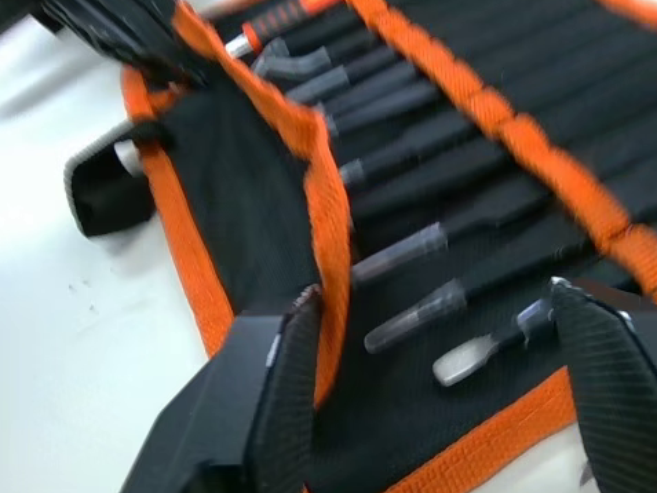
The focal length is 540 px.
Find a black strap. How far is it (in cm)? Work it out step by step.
Pixel: (108, 197)
Edges: (109, 134), (132, 226)
Span in pixels = √((132 - 109)² + (226 - 134)²) = 95 px
Physical span ≈ 2.9 cm
Distance = focal length · physical span / span in pixels = 540 · 2.9 / 95 = 16.5 cm
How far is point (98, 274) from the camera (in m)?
0.157
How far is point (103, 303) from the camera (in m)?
0.151
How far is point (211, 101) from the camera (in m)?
0.183
